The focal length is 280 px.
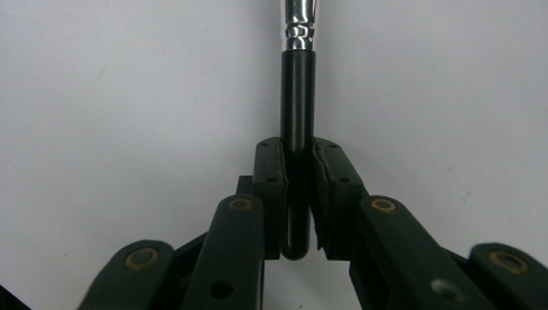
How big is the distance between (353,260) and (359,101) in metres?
0.070

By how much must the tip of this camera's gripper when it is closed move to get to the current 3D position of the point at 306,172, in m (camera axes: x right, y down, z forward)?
(0.002, -0.001, -0.023)

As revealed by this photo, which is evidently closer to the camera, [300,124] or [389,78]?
[300,124]

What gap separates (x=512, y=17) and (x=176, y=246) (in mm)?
174

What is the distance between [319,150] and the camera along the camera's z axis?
8.8 centimetres

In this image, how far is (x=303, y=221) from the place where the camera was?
8.9 cm

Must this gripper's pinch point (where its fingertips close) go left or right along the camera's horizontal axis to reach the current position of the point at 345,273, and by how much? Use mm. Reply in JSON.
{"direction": "right", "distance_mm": 24}

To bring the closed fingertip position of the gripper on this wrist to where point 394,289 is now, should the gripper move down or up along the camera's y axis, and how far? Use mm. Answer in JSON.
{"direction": "down", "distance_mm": 18}

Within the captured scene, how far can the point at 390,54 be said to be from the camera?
0.118m

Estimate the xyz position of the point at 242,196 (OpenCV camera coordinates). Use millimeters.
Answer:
(-8, 11, 73)

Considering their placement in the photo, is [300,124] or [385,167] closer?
[300,124]

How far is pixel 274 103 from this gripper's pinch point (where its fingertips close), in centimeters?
3.0

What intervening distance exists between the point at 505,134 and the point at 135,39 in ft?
0.538

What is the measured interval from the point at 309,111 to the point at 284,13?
2.9 centimetres

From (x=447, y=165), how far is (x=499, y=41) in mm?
57

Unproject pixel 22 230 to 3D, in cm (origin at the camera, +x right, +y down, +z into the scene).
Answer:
(-10.9, 3.3, 12.1)

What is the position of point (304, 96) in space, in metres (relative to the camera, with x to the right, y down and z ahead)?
(0.009, -0.017, 0.083)

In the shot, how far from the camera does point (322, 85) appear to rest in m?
0.119

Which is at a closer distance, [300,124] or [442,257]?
[442,257]

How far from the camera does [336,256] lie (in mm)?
79

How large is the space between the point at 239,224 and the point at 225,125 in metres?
0.065

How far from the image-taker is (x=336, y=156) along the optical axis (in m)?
0.085

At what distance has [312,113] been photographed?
87mm

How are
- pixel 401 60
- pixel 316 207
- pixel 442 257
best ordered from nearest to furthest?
1. pixel 442 257
2. pixel 316 207
3. pixel 401 60

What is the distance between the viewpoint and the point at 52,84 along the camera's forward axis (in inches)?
4.54

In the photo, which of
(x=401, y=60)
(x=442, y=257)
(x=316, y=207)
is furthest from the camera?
(x=401, y=60)

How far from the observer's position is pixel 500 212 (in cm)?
12.6
